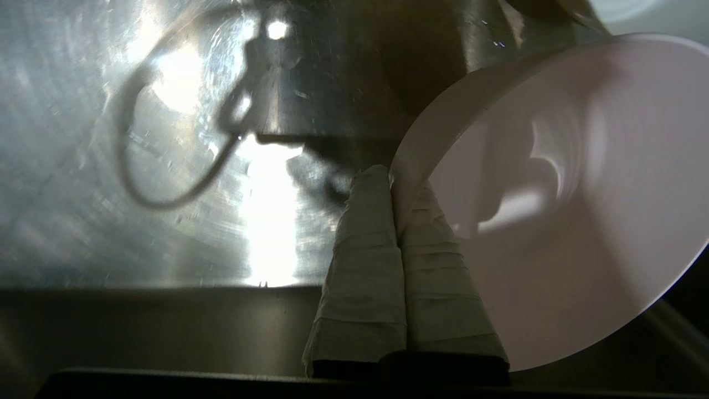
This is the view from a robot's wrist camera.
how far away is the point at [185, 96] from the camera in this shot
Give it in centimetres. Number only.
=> 18.5
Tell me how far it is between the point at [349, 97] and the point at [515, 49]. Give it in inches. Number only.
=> 3.7
